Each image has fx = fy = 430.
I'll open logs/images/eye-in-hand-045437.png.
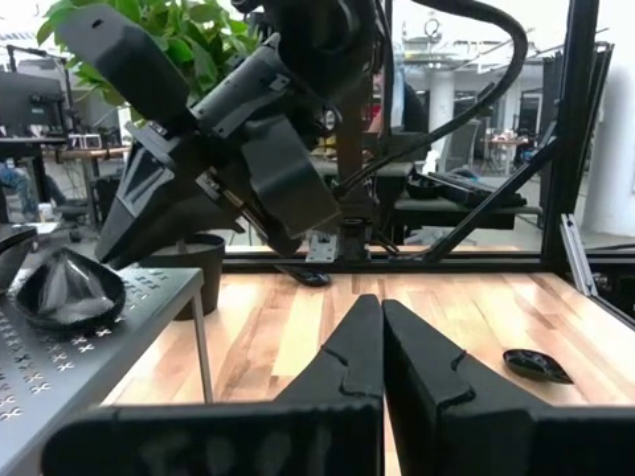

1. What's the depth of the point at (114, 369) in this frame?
8.2 inches
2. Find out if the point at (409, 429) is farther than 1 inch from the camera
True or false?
True
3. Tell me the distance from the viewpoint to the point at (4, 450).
6.1 inches
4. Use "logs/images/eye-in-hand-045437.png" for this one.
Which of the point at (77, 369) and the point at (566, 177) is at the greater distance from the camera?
The point at (566, 177)
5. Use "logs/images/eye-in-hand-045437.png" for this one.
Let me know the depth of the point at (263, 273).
27.5 inches
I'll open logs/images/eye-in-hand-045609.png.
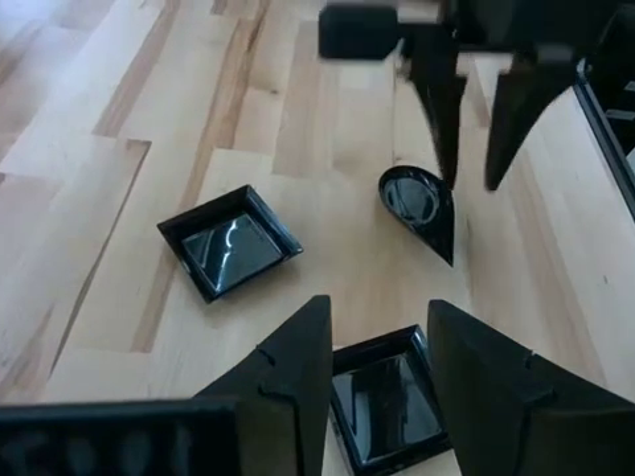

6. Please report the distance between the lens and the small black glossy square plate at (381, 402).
8.6 inches
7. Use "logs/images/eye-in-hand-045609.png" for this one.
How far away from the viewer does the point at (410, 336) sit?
9.2 inches
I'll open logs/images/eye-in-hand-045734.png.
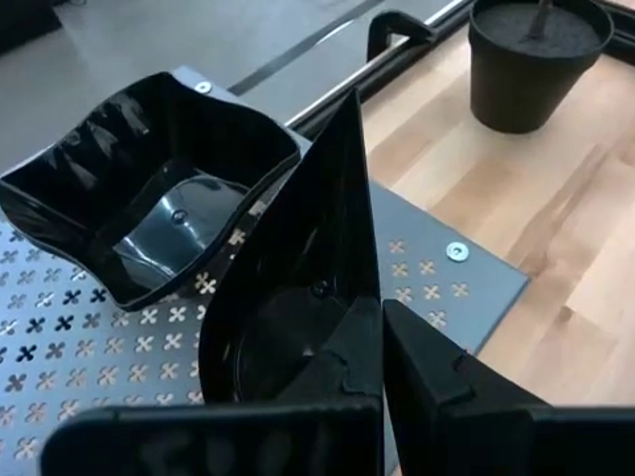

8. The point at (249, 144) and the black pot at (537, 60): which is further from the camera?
The black pot at (537, 60)
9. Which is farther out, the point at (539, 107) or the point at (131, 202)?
The point at (539, 107)
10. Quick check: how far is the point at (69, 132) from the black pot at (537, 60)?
13.7 inches
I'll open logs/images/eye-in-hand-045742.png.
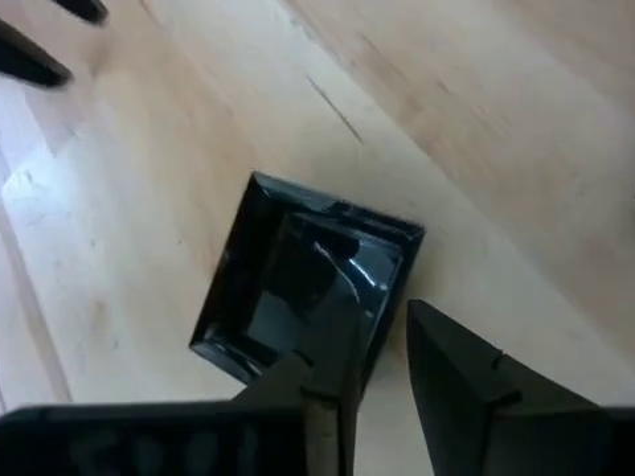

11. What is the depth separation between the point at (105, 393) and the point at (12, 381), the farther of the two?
1.2 inches
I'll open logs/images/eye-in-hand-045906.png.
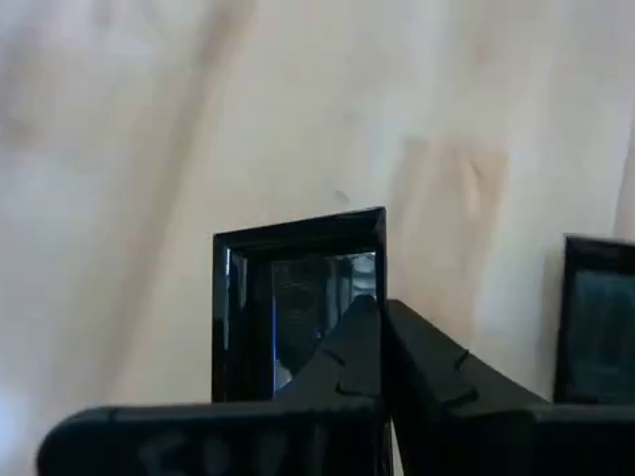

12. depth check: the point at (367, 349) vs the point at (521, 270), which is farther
The point at (521, 270)
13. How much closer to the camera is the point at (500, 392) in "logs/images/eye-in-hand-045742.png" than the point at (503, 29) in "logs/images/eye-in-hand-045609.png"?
5.7 inches
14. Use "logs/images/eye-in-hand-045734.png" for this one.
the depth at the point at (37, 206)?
6.7 inches
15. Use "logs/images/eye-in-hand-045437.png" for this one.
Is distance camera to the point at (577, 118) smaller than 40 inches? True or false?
True
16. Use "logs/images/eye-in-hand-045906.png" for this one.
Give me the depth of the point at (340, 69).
7.5 inches
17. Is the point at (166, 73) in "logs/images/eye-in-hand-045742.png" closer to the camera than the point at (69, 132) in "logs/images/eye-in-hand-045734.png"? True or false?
False
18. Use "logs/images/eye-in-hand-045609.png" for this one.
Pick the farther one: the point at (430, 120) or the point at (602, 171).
The point at (602, 171)
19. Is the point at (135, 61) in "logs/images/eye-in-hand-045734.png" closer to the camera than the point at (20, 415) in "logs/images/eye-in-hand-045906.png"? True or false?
False
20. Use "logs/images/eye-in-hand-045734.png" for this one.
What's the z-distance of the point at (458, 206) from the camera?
15.4 inches
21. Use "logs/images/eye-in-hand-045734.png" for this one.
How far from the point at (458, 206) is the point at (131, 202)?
11.4 inches
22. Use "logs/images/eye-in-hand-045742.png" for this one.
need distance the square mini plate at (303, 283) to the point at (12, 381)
6.7 inches
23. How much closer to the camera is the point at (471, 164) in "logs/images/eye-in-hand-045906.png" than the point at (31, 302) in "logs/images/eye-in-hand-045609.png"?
2.6 inches
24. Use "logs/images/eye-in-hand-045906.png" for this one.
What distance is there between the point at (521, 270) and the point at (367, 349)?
4.5 inches
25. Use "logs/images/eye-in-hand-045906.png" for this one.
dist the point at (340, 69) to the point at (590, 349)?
5.9 inches
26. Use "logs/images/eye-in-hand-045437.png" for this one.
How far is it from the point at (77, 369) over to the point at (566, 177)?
28.1 inches
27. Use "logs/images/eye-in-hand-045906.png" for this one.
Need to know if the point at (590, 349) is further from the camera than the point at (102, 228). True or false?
False
